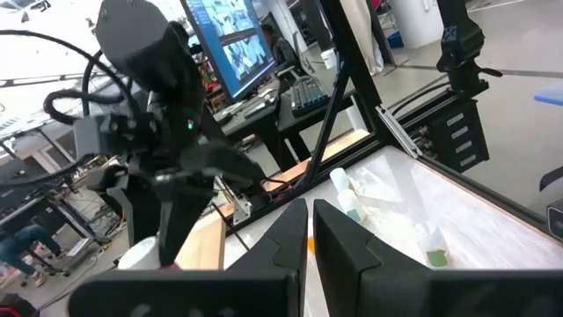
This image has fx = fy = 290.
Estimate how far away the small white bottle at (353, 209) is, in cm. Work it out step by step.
True size ~ 6.8 cm
Edges: (341, 190), (361, 221)
Size in pixels = sqrt((361 - 341)**2 + (221 - 190)**2) = 37 px
Depth = focal length * true size / size in pixels = 290 * 6.8 / 37 = 53.3 cm
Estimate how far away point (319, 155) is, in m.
0.70
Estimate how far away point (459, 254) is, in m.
0.39
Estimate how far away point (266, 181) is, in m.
0.83
